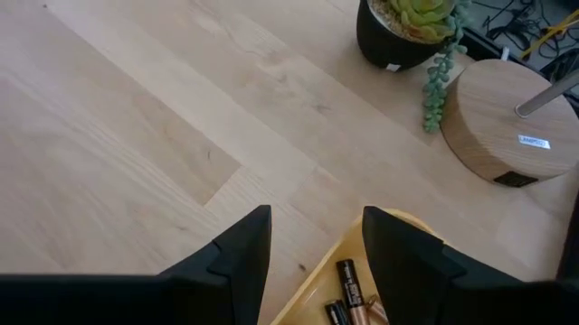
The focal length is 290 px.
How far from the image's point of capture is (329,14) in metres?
0.351

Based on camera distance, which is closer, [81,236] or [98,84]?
[81,236]

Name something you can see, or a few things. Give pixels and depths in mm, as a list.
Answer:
- yellow tray (351, 249): 233 mm

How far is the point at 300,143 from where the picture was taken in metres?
0.274

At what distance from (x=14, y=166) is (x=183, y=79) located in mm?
149

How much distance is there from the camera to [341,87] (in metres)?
0.309

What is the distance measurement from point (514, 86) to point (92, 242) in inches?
16.39

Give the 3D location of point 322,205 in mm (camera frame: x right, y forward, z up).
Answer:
(27, 253, -36)

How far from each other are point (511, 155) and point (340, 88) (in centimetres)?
17.4

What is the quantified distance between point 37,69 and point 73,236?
6.35 inches

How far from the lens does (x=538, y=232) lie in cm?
27.9

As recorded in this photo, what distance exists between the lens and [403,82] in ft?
1.073

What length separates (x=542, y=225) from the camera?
0.929 ft

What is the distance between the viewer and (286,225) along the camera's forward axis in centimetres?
24.1

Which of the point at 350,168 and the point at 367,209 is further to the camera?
the point at 350,168

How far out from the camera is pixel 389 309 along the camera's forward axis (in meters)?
0.084

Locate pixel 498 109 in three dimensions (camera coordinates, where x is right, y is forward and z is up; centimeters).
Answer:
(20.8, 28.9, 5.4)

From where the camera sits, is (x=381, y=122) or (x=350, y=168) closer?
(x=350, y=168)
